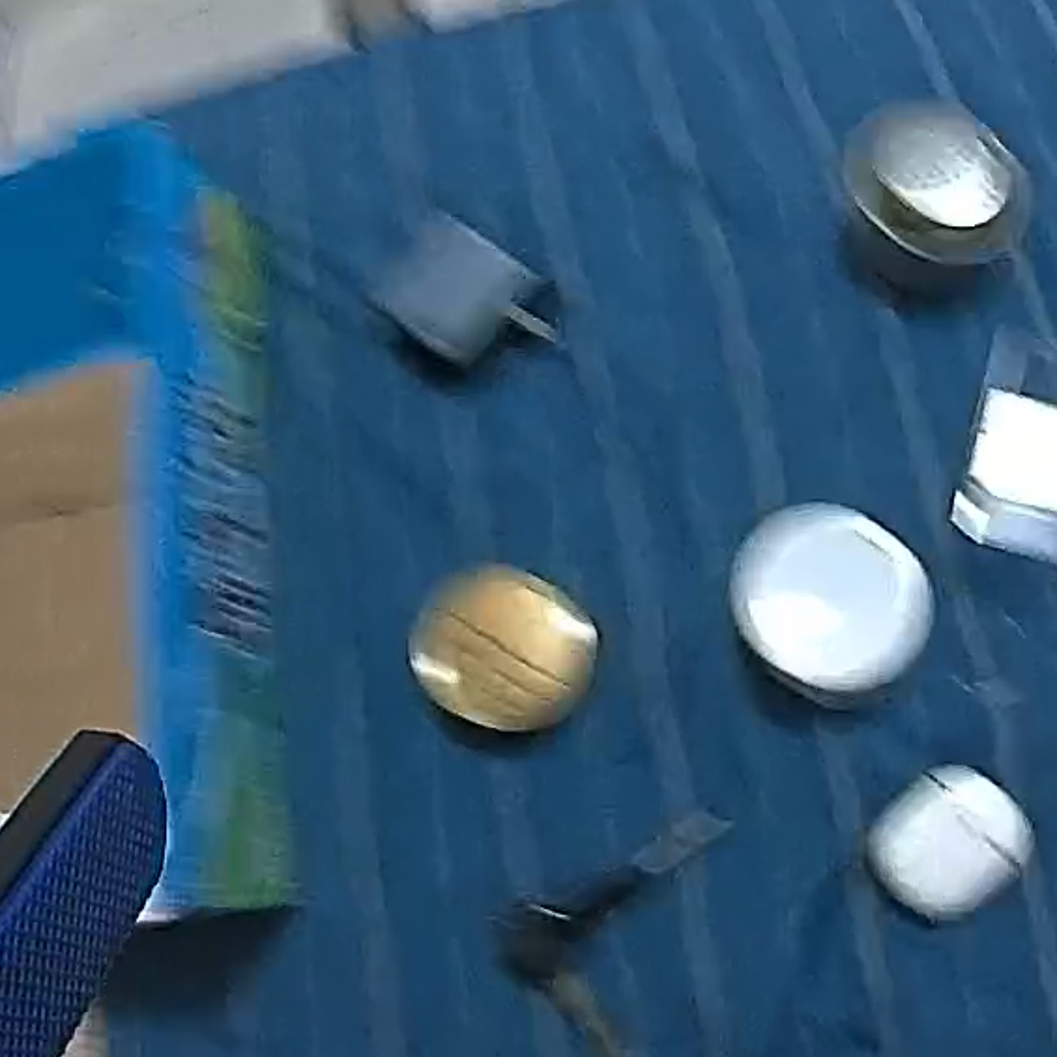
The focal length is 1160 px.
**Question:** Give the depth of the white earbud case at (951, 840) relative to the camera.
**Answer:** I'd say 38.6 cm.

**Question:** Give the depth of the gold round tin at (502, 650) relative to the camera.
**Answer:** I'd say 43.2 cm.

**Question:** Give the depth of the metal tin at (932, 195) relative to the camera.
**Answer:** I'd say 44.2 cm.

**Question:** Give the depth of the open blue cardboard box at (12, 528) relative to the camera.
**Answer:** I'd say 51.5 cm.

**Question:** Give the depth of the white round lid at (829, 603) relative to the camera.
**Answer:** I'd say 40.7 cm.

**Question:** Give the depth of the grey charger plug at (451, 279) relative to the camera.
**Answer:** I'd say 49.6 cm.

